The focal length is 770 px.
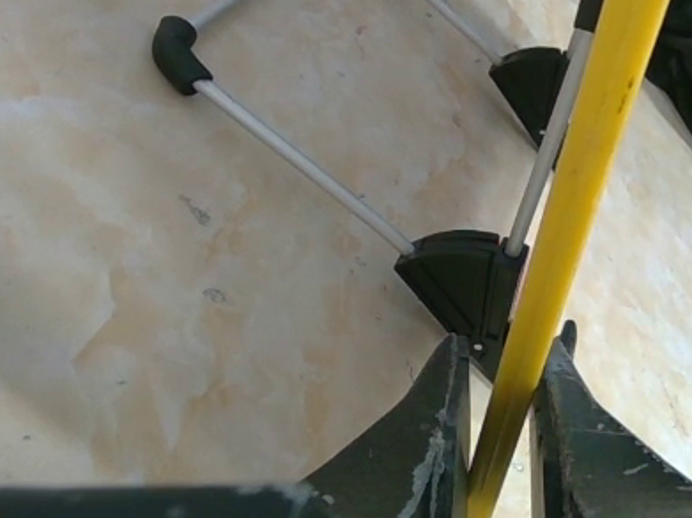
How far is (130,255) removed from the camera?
7.94 inches

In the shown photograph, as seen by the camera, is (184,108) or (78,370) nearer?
(78,370)

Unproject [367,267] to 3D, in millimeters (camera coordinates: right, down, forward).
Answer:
(8, 3, 255)

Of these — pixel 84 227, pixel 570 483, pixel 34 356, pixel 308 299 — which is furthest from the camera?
pixel 308 299

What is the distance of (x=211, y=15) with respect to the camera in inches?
10.23

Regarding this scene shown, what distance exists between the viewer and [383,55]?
1.058 feet

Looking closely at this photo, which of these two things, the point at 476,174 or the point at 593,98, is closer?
the point at 593,98

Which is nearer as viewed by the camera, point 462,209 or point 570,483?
point 570,483

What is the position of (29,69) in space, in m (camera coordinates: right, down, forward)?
(-0.077, -0.047, 0.209)

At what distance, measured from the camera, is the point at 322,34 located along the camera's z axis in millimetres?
301

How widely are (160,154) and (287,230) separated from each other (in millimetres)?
42

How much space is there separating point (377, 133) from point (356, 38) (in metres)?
0.048

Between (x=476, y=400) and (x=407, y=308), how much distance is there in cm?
3.9

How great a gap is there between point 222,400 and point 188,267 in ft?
0.120

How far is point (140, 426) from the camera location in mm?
182

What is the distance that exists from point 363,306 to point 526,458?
0.080 m

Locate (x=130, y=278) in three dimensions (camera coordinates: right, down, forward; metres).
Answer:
(-0.051, 0.005, 0.199)

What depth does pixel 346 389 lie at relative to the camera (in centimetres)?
22.4

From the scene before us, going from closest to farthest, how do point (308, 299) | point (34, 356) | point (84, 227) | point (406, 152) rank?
1. point (34, 356)
2. point (84, 227)
3. point (308, 299)
4. point (406, 152)

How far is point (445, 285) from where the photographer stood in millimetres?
250

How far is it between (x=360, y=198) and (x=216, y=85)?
60 millimetres

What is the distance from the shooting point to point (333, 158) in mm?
269

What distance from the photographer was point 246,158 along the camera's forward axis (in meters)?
0.243
